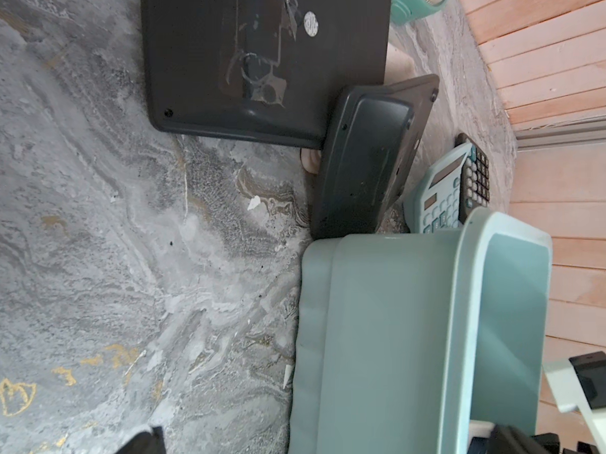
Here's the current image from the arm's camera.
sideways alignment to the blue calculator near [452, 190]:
0.16 m to the right
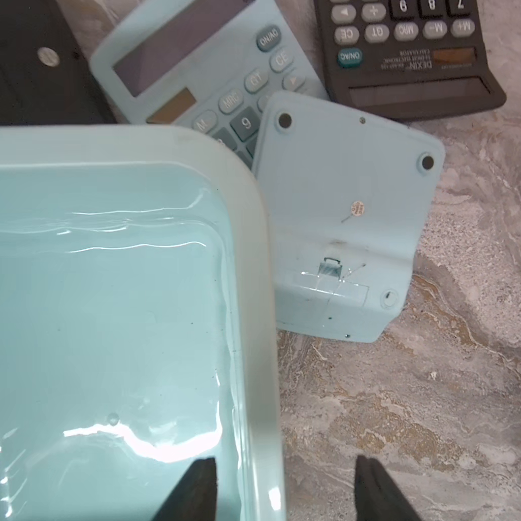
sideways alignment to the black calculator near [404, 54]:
0.08 m to the right
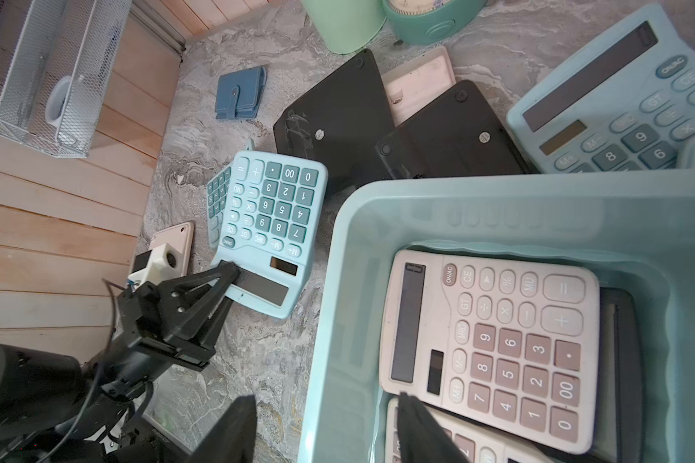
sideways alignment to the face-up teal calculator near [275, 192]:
0.06 m to the left
